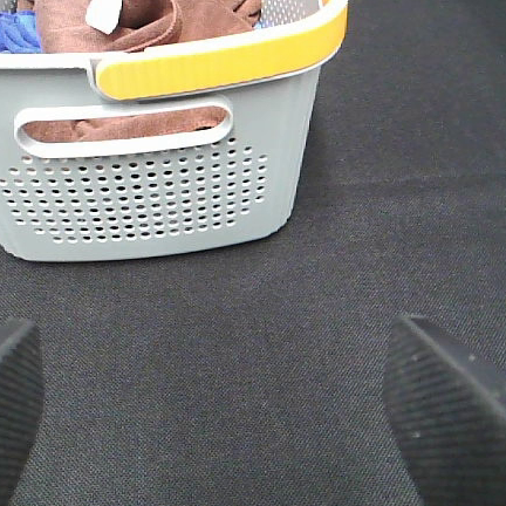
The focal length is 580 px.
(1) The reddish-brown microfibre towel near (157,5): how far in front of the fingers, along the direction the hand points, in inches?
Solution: 14.5 in
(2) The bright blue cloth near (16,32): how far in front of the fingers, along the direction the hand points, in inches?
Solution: 16.3 in
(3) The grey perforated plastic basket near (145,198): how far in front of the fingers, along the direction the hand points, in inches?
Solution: 9.8 in
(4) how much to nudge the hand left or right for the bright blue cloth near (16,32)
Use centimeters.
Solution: 15.9 cm to the left
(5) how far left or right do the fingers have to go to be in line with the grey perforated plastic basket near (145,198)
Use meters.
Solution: 0.039 m to the left
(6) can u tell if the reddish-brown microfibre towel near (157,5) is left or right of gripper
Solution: Left
